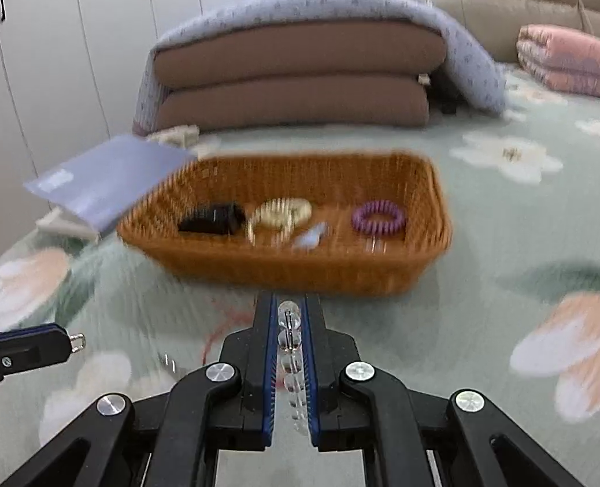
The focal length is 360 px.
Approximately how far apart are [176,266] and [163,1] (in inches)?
70.87

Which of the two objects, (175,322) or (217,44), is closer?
(175,322)

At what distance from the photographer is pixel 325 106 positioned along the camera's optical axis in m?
0.65

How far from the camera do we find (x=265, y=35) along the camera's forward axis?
24.12 inches

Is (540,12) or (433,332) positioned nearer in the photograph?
(433,332)

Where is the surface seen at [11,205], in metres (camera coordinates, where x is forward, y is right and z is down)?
(0.923, -0.991, -0.107)

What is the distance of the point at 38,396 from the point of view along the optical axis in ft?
0.71

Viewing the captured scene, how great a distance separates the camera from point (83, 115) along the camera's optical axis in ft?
3.83

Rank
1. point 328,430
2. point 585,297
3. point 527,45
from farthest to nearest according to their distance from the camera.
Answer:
point 527,45, point 585,297, point 328,430

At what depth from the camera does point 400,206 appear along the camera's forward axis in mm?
370

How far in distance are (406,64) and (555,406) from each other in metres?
0.62

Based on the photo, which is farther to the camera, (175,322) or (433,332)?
(175,322)

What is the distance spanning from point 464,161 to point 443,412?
492mm

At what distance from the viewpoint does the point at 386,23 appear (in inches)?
22.23

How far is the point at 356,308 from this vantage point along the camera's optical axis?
279 mm

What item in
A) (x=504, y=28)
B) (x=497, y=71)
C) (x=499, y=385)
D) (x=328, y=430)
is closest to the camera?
(x=328, y=430)

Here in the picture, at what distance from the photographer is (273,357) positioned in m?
0.09

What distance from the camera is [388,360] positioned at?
23.5cm

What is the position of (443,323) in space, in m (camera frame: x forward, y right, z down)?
(0.253, 0.110, 0.063)

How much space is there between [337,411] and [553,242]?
0.34 metres

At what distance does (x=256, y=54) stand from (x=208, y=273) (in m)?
0.51

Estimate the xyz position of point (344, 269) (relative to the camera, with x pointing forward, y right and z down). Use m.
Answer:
(0.253, 0.032, 0.019)

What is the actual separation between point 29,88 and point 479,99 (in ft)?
4.54
